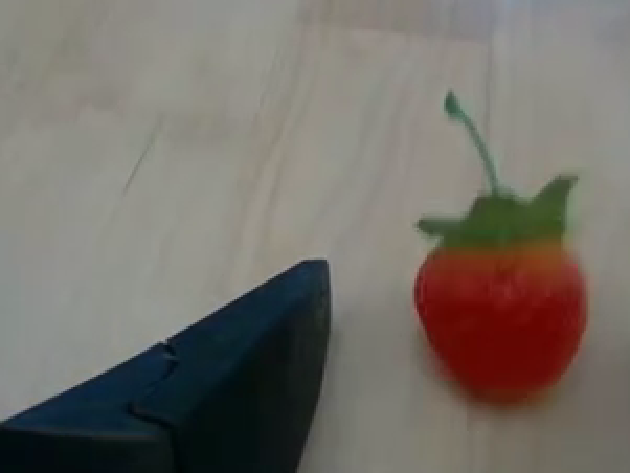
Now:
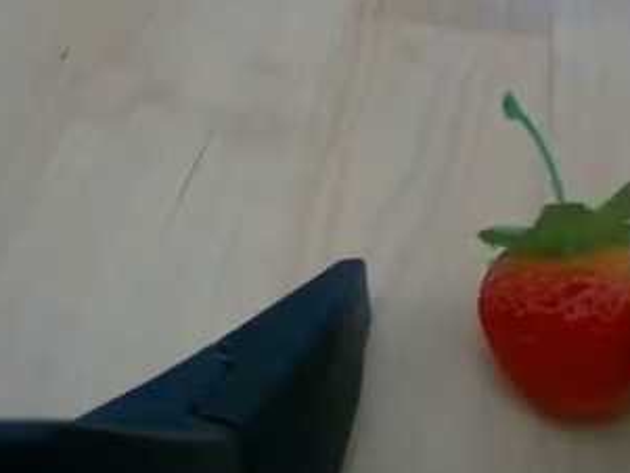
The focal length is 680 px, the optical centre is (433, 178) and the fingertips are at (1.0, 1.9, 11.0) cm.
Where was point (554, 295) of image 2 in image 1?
[487, 283]
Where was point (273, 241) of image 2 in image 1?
[212, 240]
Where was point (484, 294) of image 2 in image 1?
[420, 282]
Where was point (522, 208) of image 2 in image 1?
[458, 202]
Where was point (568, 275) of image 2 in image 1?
[501, 263]
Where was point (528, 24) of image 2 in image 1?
[470, 28]
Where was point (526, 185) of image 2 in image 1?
[462, 180]
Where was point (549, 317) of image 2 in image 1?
[482, 304]
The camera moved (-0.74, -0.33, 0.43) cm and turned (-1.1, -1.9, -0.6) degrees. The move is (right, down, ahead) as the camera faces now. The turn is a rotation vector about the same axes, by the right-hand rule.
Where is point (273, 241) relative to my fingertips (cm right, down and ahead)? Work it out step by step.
In image 1: (212, 240)
Lens distortion: small
Without the rotation = (212, 240) rotated by (1.1, 1.9, 0.6) degrees = (236, 224)
Disparity in x = 236 - 273 = -37 px
Pixels from centre = 236 - 433 = -197 px
Depth = (focal length · move right - pixels from centre · move ahead) / disparity = (680 · (-0.74) - (-197) · 0.43) / (-37) = (-503.2 - (-84.71)) / (-37) = -418.49 / (-37) = 11.3 cm
Right of the camera = (x - centre x) · depth / focal length = (273 - 433) · 11.3 / 680 = -2.7 cm
Down from the camera = (y - centre y) · depth / focal length = (241 - 178) · 11.3 / 680 = 1.0 cm
From the fingertips = (right, down, depth) - fingertips = (-2.7, 1.0, 11.3) - (1.0, 1.9, 11.0) = (-3.7, -0.9, 0.3) cm
Between the fingers? maybe
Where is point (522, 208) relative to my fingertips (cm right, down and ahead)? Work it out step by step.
In image 1: (458, 202)
Lens distortion: small
Without the rotation = (458, 202) rotated by (1.1, 1.9, 0.6) degrees = (480, 189)
Disparity in x = 480 - 522 = -42 px
Pixels from centre = 480 - 433 = 47 px
Depth = (focal length · move right - pixels from centre · move ahead) / disparity = (680 · (-0.74) - 47 · 0.43) / (-42) = (-503.2 - 20.21) / (-42) = -523.41 / (-42) = 12.5 cm
Right of the camera = (x - centre x) · depth / focal length = (522 - 433) · 12.5 / 680 = 1.6 cm
Down from the camera = (y - centre y) · depth / focal length = (208 - 178) · 12.5 / 680 = 0.6 cm
From the fingertips = (right, down, depth) - fingertips = (1.6, 0.6, 12.5) - (1.0, 1.9, 11.0) = (0.6, -1.3, 1.5) cm
Between the fingers? no
